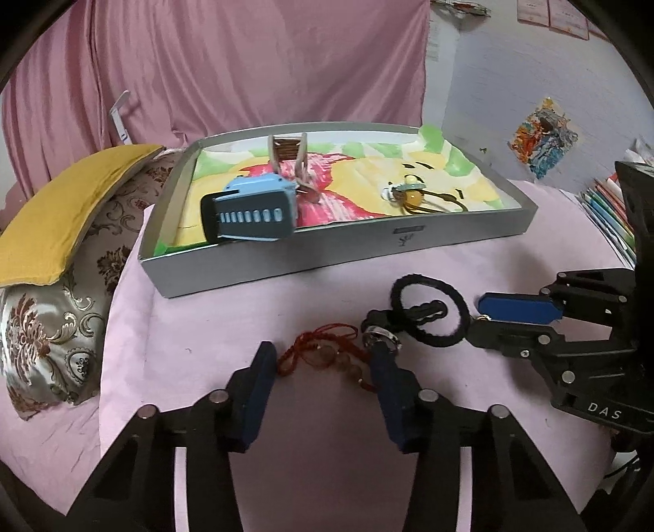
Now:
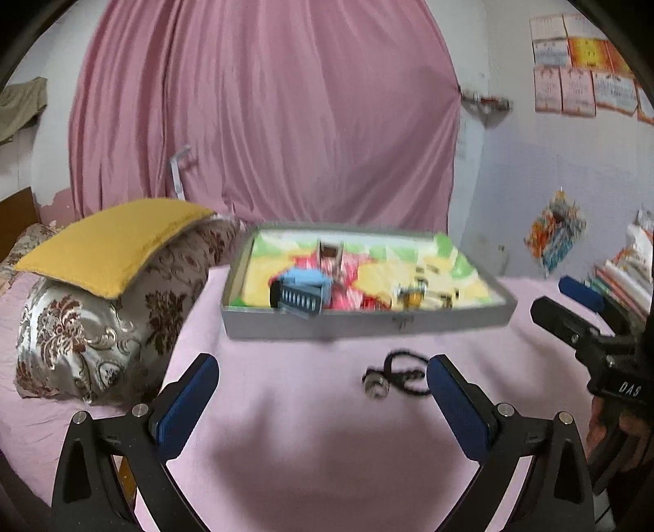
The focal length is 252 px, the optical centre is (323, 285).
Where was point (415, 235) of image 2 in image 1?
[396, 128]
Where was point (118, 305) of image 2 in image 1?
[71, 284]
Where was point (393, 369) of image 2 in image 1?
[405, 306]
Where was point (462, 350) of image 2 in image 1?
[487, 267]
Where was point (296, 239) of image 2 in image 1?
[249, 147]
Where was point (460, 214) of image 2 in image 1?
[435, 115]
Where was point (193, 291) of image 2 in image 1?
hidden
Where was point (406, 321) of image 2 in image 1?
[411, 232]
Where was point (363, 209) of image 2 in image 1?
[328, 115]
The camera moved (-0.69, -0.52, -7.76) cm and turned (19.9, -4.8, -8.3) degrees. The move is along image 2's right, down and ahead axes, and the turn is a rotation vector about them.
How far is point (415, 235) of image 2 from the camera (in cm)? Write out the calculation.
Match in image 1: (396, 128)
Lens distortion: too large to triangulate
Depth by eye ~ 45.2 cm
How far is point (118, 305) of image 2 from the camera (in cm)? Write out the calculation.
Match in image 1: (71, 284)
Lens distortion: too large to triangulate
Depth by eye ~ 36.8 cm
